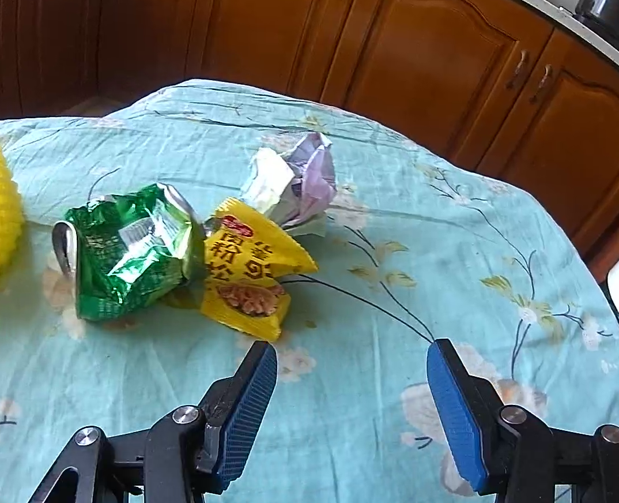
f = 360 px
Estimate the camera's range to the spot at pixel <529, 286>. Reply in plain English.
10.6 inches from the camera.
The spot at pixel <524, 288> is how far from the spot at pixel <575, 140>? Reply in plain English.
27.6 inches
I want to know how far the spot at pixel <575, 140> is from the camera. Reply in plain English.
I'd say 26.6 inches.
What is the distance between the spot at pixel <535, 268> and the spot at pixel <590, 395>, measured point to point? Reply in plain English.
I get 5.4 inches.
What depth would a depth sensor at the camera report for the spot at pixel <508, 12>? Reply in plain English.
Maybe 22.3 inches.
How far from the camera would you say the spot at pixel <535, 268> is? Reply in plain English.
It's 11.5 inches away.
